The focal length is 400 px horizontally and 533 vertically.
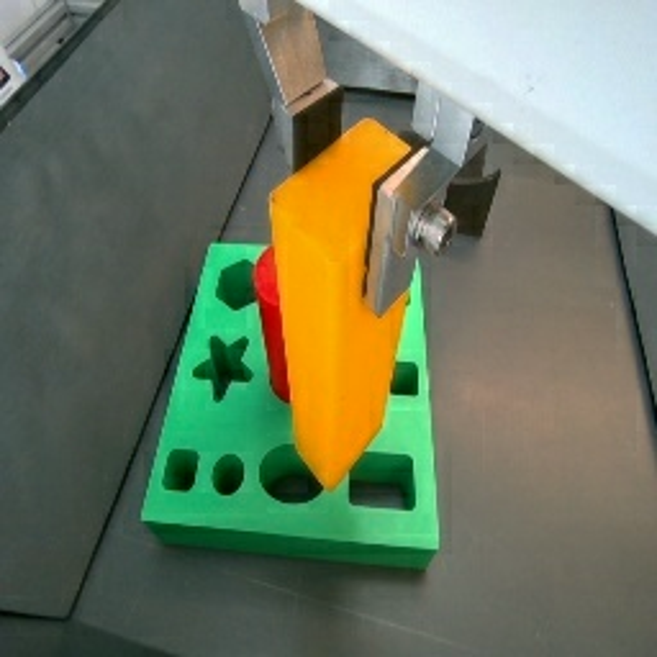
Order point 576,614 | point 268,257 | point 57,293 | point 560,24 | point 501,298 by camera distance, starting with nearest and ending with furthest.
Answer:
point 560,24 → point 268,257 → point 576,614 → point 57,293 → point 501,298

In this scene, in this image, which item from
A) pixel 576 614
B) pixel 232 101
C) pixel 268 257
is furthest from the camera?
pixel 232 101

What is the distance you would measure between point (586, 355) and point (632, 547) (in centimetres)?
15.1

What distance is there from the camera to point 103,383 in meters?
0.38

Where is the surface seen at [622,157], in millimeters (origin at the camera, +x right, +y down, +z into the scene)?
(46, -20, 61)

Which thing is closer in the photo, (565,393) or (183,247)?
(565,393)

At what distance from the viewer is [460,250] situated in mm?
506

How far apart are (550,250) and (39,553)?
1.917 feet

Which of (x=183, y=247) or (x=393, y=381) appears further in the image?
(x=183, y=247)

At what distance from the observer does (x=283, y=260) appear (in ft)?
0.49

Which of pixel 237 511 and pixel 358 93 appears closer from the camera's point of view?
pixel 237 511

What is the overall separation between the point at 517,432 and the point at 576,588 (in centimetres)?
10.8

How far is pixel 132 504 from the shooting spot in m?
0.37

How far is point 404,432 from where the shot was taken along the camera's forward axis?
0.34 meters

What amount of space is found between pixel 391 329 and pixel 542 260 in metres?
0.40

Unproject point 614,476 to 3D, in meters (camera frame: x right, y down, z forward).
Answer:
(0.274, 0.101, 0.371)

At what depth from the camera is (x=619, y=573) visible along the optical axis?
33.3 centimetres

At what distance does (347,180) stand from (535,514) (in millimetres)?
325

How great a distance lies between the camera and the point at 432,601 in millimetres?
325

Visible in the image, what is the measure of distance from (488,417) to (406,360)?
0.338 feet

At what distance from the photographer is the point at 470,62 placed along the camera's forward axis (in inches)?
2.79

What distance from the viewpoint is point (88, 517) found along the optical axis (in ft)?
1.13

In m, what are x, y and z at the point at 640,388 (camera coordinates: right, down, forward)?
(0.330, 0.045, 0.411)
